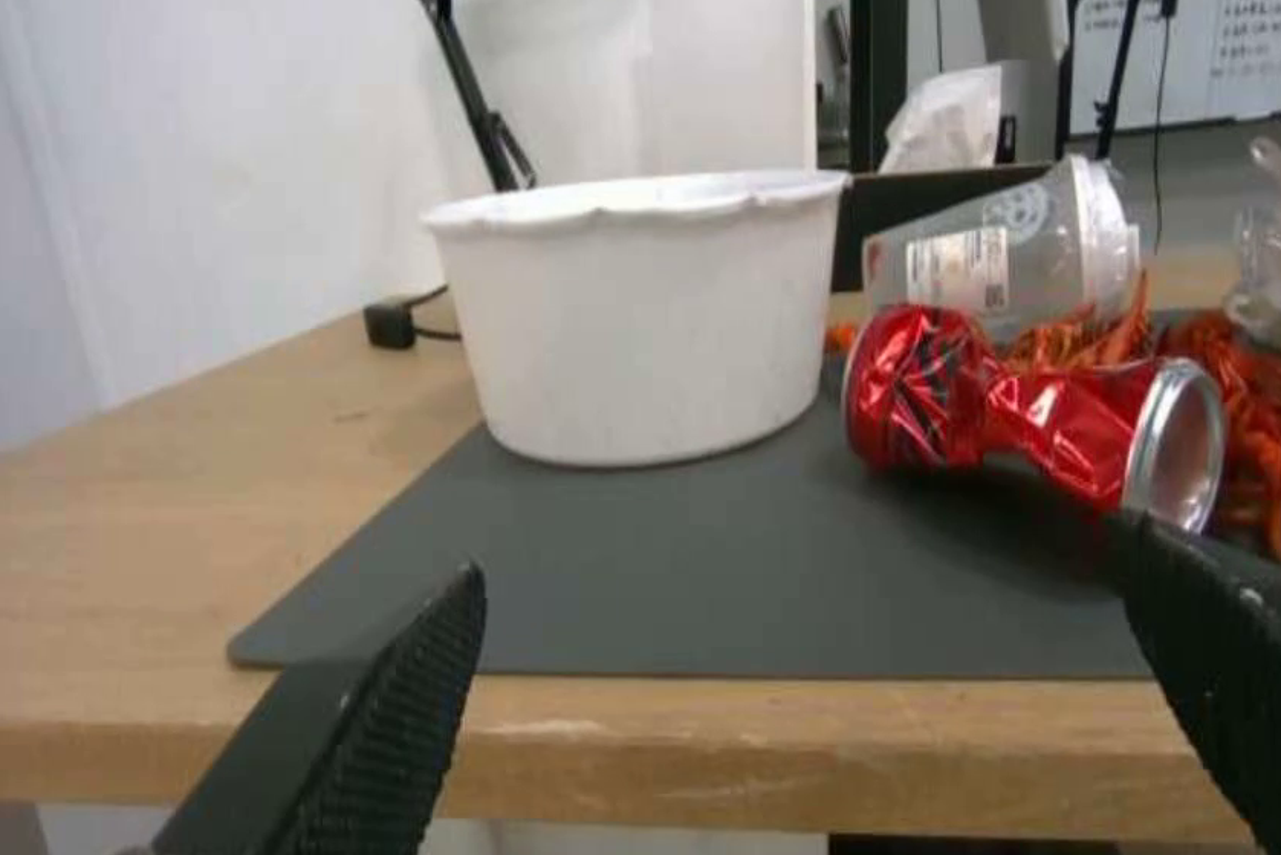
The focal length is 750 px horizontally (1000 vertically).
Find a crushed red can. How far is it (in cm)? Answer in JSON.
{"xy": [1125, 436], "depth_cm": 22.1}
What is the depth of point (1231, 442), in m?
0.26
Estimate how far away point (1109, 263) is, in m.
0.41
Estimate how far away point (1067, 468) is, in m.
0.23
